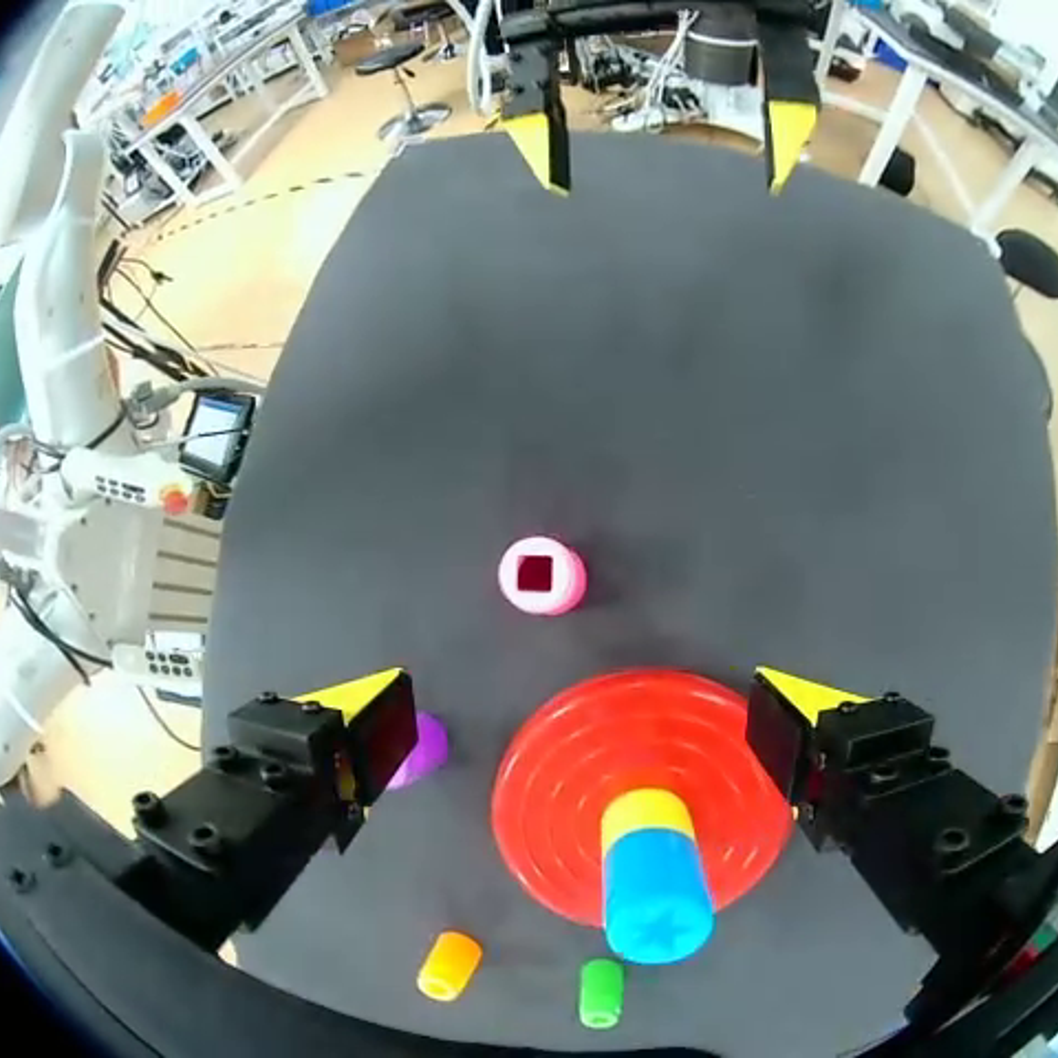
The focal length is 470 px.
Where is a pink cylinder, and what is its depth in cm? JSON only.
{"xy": [538, 574], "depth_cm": 21.9}
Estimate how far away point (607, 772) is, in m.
0.213
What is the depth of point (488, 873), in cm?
22.3
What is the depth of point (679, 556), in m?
0.258
